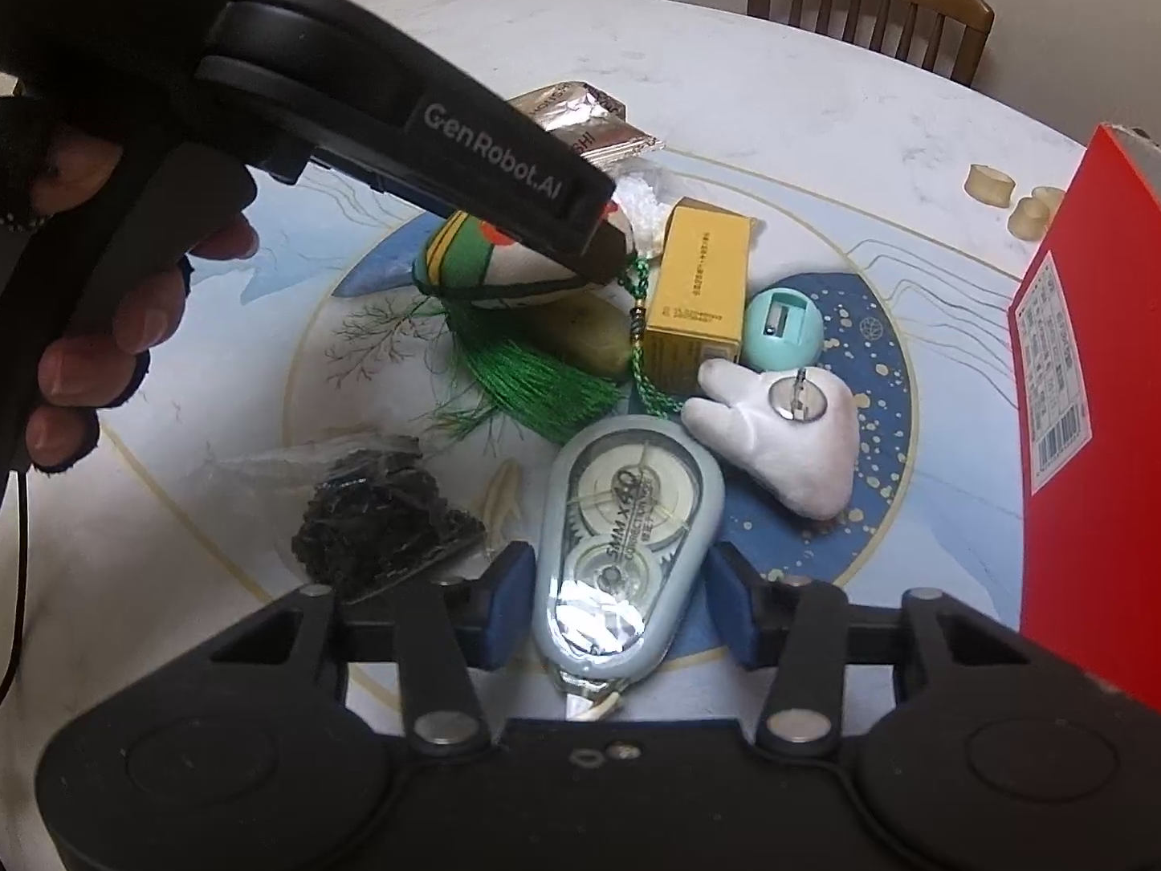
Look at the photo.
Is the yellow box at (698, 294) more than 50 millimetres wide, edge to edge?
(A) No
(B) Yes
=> (A)
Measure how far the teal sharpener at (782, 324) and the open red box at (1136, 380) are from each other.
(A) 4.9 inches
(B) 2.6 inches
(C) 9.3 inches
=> (A)
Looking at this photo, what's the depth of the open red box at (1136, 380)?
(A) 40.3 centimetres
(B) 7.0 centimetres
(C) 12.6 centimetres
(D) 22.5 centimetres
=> (C)
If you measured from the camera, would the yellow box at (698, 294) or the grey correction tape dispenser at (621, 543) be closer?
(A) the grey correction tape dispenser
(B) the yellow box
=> (A)
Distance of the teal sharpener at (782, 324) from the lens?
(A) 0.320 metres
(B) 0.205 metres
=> (B)
